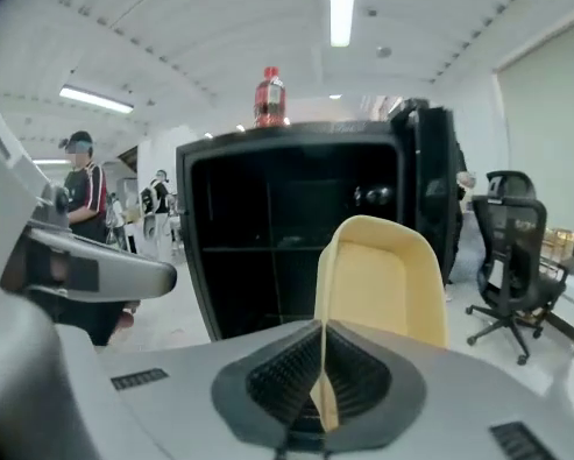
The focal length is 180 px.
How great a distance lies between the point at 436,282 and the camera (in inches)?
4.54

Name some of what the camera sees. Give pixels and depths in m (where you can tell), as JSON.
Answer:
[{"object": "fridge", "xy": [285, 227]}, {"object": "office chair", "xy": [512, 257]}, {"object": "container", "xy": [384, 280], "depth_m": 0.138}, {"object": "person", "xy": [82, 197]}, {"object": "red bottle", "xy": [270, 98], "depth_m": 0.275}]

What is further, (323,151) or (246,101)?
(246,101)

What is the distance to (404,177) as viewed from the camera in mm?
193

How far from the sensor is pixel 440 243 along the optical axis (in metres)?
0.154

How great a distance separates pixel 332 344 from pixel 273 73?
424 mm

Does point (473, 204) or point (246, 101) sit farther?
point (246, 101)

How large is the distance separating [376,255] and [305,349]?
0.337 ft

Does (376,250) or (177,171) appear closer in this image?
(376,250)

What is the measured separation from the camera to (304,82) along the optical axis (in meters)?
2.276

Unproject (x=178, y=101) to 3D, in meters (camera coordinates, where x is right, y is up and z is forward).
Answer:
(-2.017, 2.233, 2.600)

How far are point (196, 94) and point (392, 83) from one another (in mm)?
3152

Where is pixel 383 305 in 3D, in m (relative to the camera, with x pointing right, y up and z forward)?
(0.083, -0.067, 0.131)

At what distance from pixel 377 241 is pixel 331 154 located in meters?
0.164

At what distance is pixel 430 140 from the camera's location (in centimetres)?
14.2

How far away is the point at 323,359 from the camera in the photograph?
3.83 inches

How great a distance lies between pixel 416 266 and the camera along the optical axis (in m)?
0.132

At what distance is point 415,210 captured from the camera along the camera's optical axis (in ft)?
0.580
